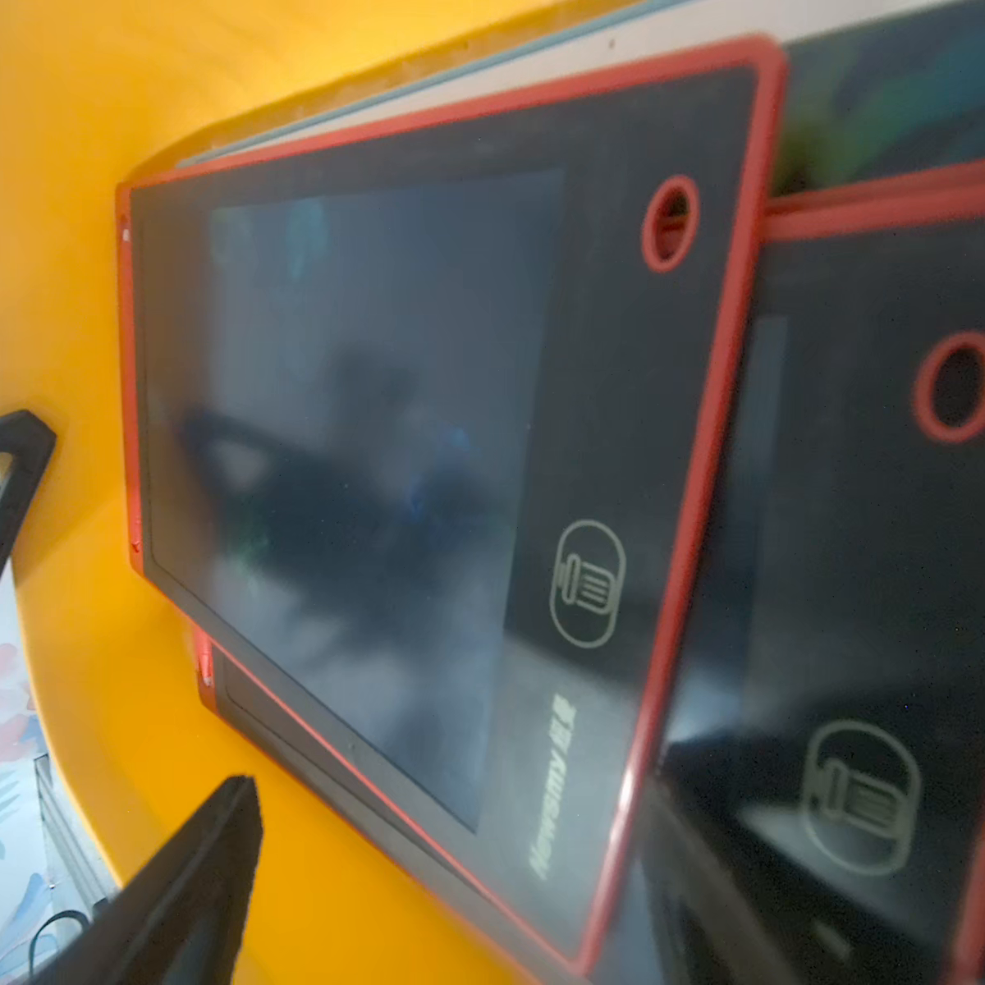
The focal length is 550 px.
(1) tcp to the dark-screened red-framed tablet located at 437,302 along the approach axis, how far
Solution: About 2.0 in
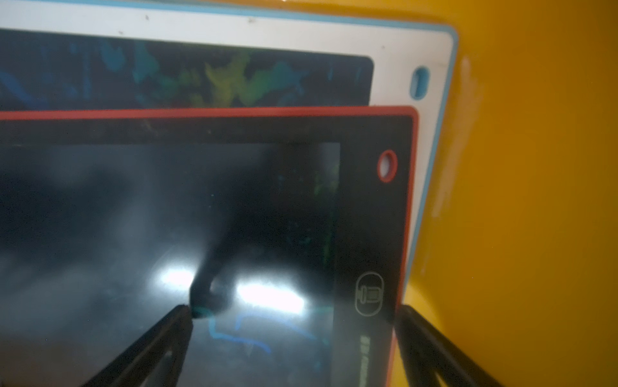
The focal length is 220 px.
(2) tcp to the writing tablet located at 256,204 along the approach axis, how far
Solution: About 0.7 in
